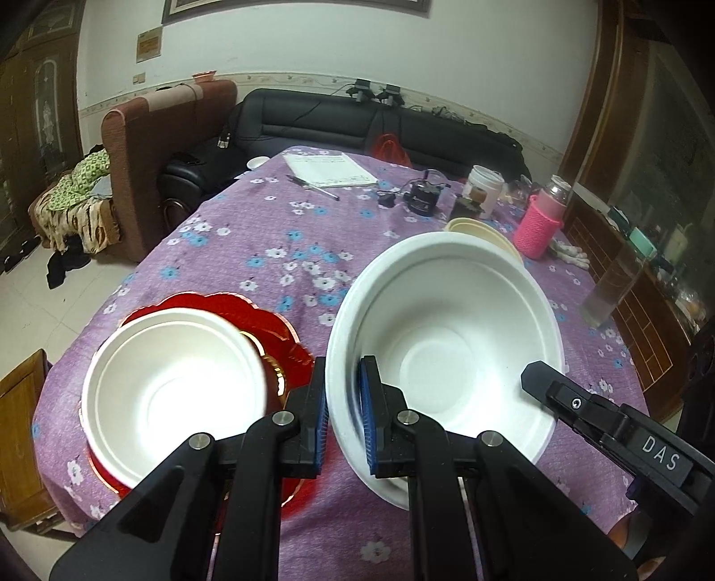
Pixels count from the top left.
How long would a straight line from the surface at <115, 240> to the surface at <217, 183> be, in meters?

0.68 meters

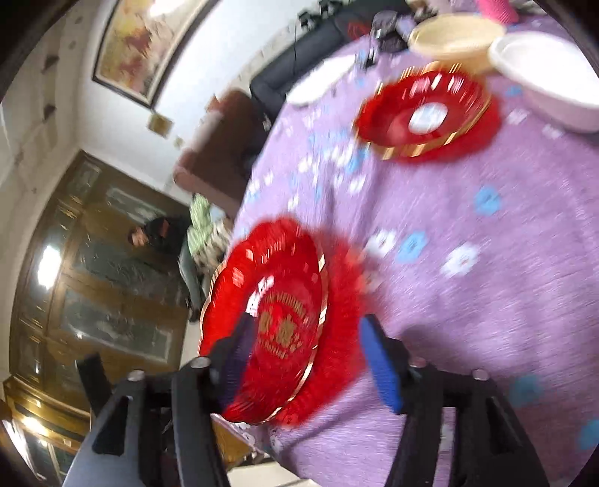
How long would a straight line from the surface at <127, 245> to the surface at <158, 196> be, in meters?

0.86 meters

